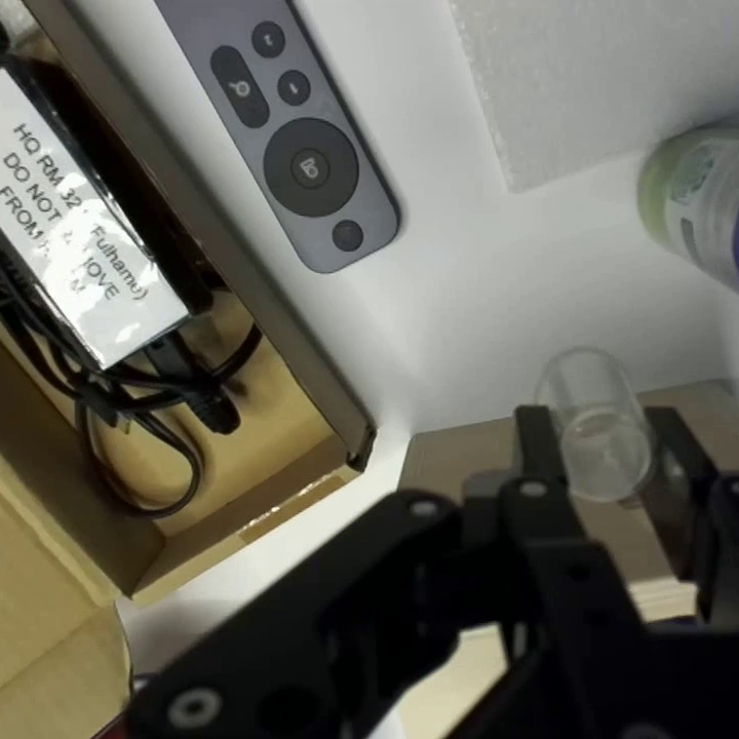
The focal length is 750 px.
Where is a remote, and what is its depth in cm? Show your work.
Position in the image: (242, 39)
Opposite edges: (235, 142), (334, 87)
Apparent size = √((334 − 235)² + (142 − 87)²) = 113 px
True size ≈ 4.6 cm
Distance from the camera = focal length × true size ÷ apparent size = 750 × 4.6 ÷ 113 = 30.5 cm
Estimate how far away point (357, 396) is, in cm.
34.2
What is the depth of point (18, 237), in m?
0.27
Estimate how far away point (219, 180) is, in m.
0.31
